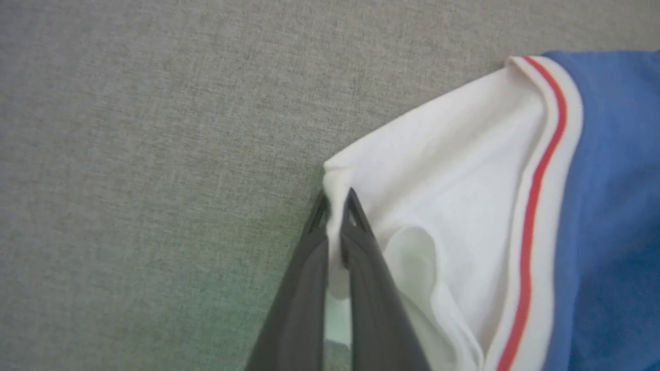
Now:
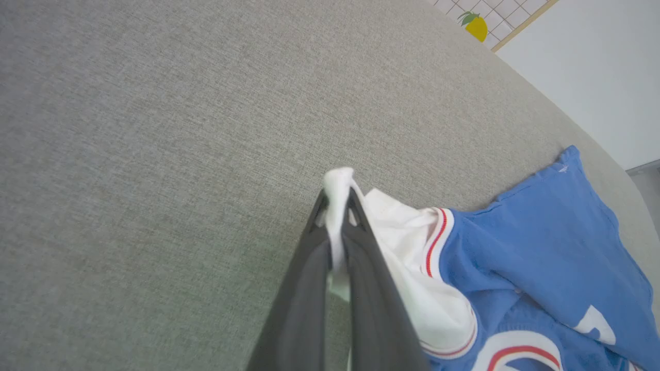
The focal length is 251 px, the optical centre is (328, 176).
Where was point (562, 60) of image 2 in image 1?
out of view
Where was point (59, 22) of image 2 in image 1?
[123, 136]
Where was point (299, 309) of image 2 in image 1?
on the gripper
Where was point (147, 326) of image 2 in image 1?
out of view
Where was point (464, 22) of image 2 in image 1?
out of view
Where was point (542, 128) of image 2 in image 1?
out of view
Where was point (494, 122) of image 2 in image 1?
out of view
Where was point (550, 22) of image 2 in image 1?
out of view
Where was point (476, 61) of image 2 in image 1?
out of view
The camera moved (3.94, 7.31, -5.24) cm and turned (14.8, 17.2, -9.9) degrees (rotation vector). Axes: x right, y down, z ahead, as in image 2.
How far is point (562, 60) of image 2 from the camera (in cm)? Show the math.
In image 1: out of view, so can't triangulate
Depth by eye ≈ 93.5 cm
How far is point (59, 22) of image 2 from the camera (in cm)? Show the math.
In image 1: (123, 136)
Lens distortion: too large to triangulate
Depth by eye ≈ 12.5 cm
